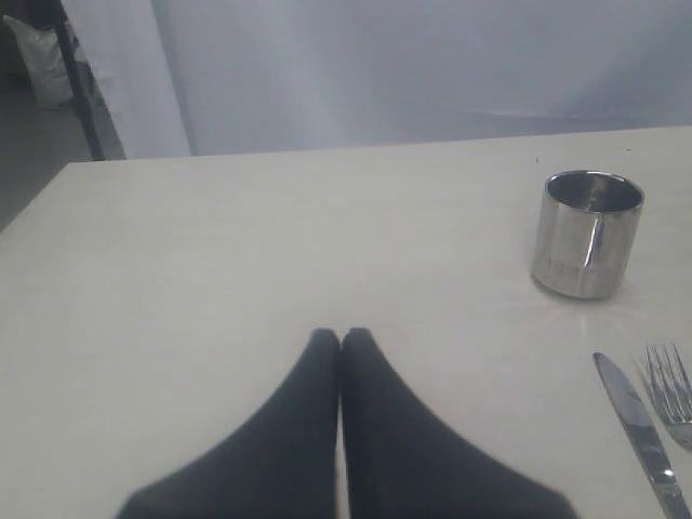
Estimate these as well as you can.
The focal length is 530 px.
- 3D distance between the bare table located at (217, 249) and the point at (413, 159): 27.6 centimetres
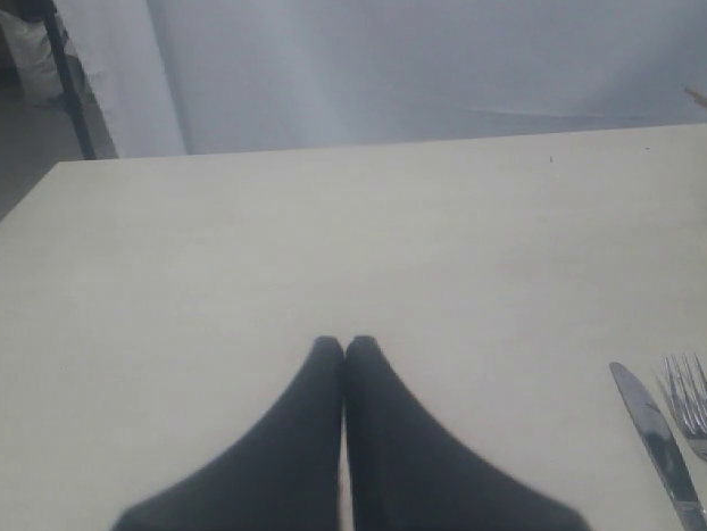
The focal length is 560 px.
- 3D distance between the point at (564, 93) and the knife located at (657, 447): 70.9 centimetres
